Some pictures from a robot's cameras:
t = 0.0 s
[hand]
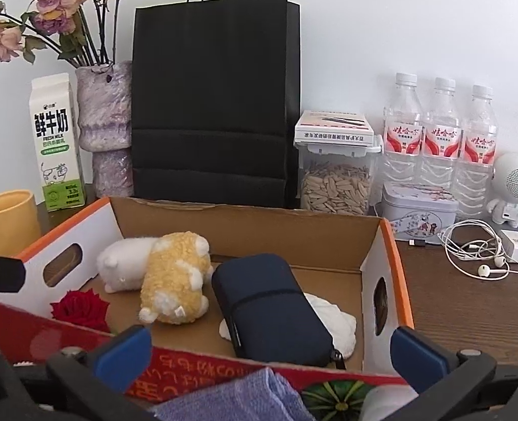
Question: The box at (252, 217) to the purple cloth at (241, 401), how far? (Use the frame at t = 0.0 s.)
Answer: 244 millimetres

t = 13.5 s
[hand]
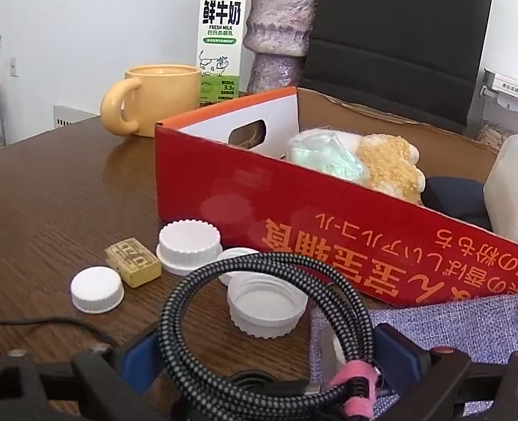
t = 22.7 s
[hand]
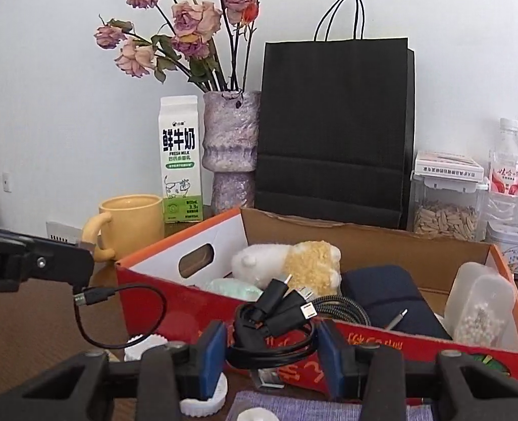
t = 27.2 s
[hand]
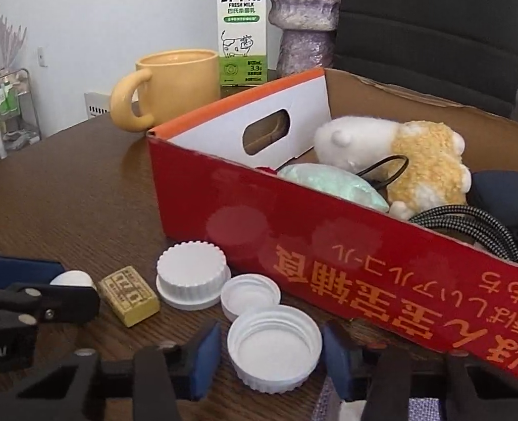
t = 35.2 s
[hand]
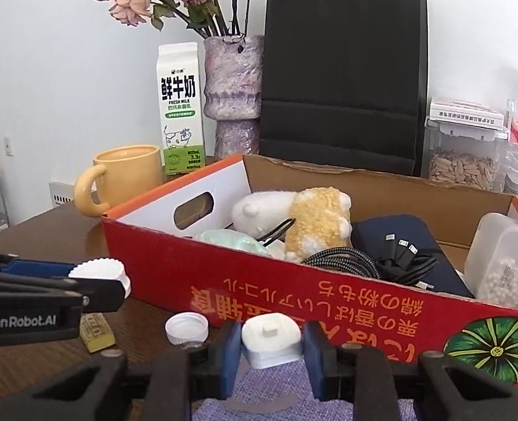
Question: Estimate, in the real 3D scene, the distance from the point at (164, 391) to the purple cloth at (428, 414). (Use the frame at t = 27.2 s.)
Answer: 111 millimetres

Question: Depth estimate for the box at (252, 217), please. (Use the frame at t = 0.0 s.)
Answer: 408 millimetres

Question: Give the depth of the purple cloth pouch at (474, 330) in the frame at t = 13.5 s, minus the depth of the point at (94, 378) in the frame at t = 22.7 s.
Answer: 87 millimetres

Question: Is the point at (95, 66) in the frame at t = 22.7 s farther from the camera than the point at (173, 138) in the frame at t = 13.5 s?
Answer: yes

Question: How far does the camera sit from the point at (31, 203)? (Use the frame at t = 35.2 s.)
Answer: 1392 millimetres

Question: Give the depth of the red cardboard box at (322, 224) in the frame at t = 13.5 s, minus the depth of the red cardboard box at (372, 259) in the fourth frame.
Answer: 50 millimetres

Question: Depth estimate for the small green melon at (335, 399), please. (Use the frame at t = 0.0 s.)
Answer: 189 millimetres

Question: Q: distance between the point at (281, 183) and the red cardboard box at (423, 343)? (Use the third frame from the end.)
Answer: 462 millimetres

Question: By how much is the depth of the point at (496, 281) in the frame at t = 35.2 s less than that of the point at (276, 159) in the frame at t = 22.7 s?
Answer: 417 millimetres

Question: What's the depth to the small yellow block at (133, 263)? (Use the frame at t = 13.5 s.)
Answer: 202 millimetres

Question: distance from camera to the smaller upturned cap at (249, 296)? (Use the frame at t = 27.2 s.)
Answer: 185 millimetres

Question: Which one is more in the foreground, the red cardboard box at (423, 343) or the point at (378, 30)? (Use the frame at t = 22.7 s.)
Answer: the red cardboard box at (423, 343)

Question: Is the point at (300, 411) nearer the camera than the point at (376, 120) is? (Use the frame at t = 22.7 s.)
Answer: yes

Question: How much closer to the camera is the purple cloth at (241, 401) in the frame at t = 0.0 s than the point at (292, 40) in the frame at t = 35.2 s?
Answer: 361 millimetres

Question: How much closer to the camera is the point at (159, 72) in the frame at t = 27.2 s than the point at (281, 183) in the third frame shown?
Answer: 278 millimetres

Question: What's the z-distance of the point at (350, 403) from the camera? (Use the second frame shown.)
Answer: 107 millimetres

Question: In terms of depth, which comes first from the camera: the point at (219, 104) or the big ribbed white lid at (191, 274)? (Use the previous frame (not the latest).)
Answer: the big ribbed white lid at (191, 274)

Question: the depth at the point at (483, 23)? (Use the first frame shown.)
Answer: 469 millimetres

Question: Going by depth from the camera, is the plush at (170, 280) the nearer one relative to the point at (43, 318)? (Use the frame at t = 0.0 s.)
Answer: no

